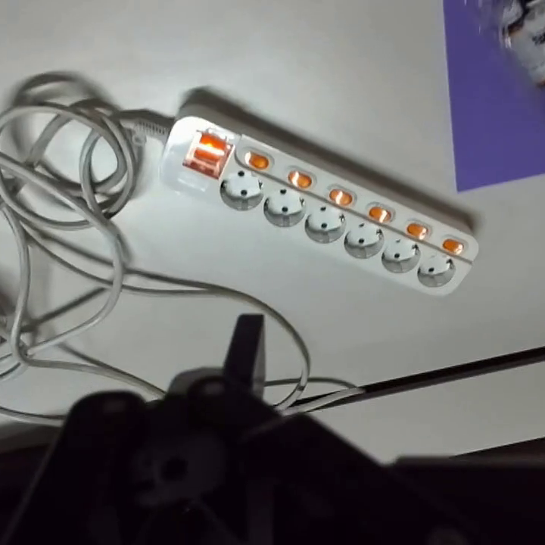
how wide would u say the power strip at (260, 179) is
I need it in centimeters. Around 8.2 cm, I'd say.
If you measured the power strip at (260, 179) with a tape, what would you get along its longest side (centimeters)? I'd guess 30.7 cm.
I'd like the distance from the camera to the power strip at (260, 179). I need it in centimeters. 48.7 cm from the camera.
